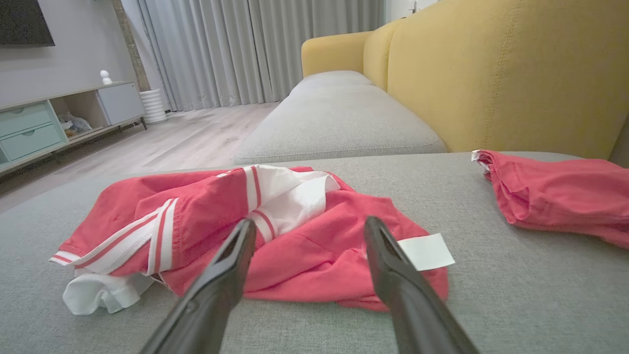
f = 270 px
- Give the depth of the point at <69, 44> relative to the camera. Answer in a sentence.
- Relative to the camera, the point at <69, 44> sits at a depth of 239 centimeters.
- hey which is further back, the point at <574, 326> or the point at <261, 35>
Answer in a sentence.
- Checking the point at <574, 326> against the point at <261, 35>, the farther from the camera turns out to be the point at <261, 35>.
- Depth-wise, which is further back, the point at <155, 110> or the point at <218, 196>? Answer in a sentence.
- Ranking the point at <155, 110> and the point at <218, 196> by depth, the farther comes out as the point at <155, 110>.
- Please report the distance between the lens and the point at <170, 113>. Answer in a sentence.
- From where the picture was taken, the point at <170, 113> is about 378 centimeters away.
- Distance between the point at <155, 110> and the point at <89, 58> please
Answer in a sentence.
- Taking depth into account, the point at <155, 110> and the point at <89, 58> are 75 centimeters apart.
- What's the as-the-crow-flies distance from the point at <218, 196> to the point at <69, 44>? Answer in a sentence.
- The distance from the point at <218, 196> to the point at <69, 44> is 330 centimeters.
